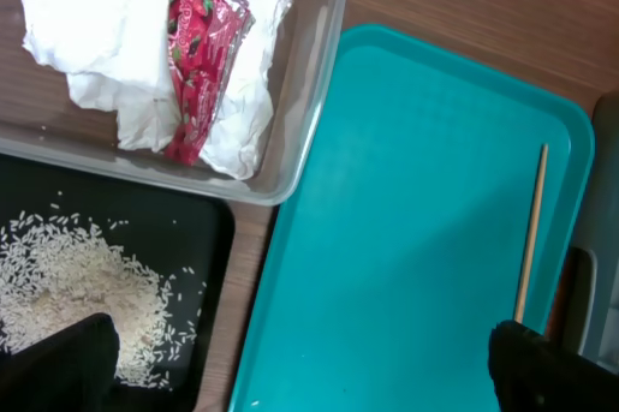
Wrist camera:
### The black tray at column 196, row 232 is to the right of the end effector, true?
no

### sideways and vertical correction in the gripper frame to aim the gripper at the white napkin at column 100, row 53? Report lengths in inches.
It's 6.0 in left and 1.7 in up.

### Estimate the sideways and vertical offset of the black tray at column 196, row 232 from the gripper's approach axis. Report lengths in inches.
The gripper should go 3.6 in left and 3.9 in down.

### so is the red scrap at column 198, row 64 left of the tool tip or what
yes

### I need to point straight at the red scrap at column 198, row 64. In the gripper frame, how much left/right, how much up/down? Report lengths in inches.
To center the red scrap at column 198, row 64 on the tool axis, the gripper moves 3.0 in left and 1.4 in up.

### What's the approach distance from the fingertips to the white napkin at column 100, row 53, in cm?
I'd say 23.5 cm.

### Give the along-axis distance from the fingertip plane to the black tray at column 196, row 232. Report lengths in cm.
About 21.2 cm along the axis.

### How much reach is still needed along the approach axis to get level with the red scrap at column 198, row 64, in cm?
22.8 cm along the approach axis.

